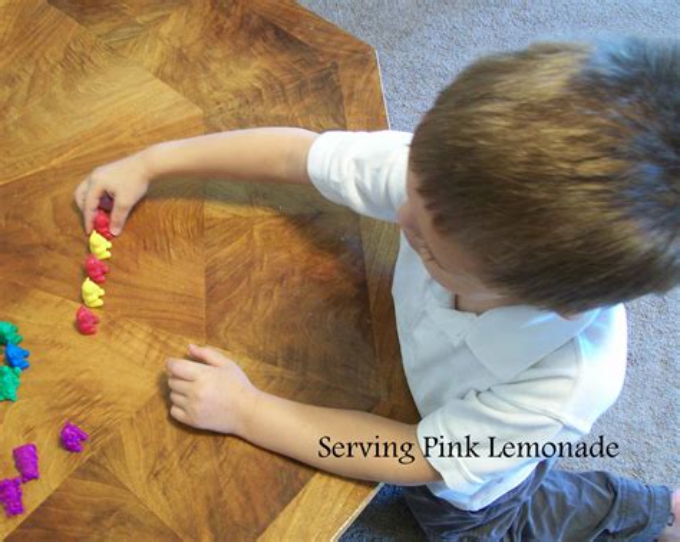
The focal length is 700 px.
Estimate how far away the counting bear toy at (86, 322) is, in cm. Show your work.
Endpoints: (85, 306), (86, 335)
Actual size ≈ 2.5 cm
Size in pixels = √((86 − 85)² + (335 − 306)²) = 29 px
Depth = focal length × actual size / size in pixels = 700 × 2.5 / 29 = 60.3 cm
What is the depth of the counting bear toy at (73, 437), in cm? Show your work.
Endpoints: (60, 430), (86, 442)
Actual size ≈ 2.3 cm
Size in pixels = √((86 − 60)² + (442 − 430)²) = 29 px
Depth = focal length × actual size / size in pixels = 700 × 2.3 / 29 = 55.5 cm
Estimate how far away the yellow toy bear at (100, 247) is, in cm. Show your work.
Endpoints: (99, 233), (99, 259)
Actual size ≈ 2.5 cm
Size in pixels = 259 − 233 = 26 px
Depth = focal length × actual size / size in pixels = 700 × 2.5 / 26 = 67.3 cm
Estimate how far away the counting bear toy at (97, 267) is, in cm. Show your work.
Endpoints: (84, 262), (106, 275)
Actual size ≈ 2.3 cm
Size in pixels = √((106 − 84)² + (275 − 262)²) = 26 px
Depth = focal length × actual size / size in pixels = 700 × 2.3 / 26 = 61.9 cm
